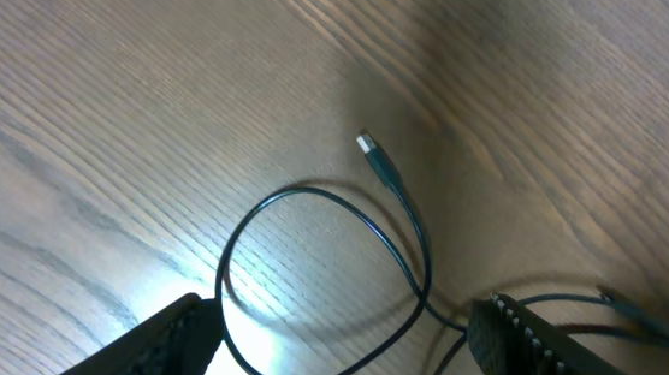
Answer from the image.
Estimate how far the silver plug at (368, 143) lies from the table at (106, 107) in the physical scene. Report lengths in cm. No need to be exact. 18
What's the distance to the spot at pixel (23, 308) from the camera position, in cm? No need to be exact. 27
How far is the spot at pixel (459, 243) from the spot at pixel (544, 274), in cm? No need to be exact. 7
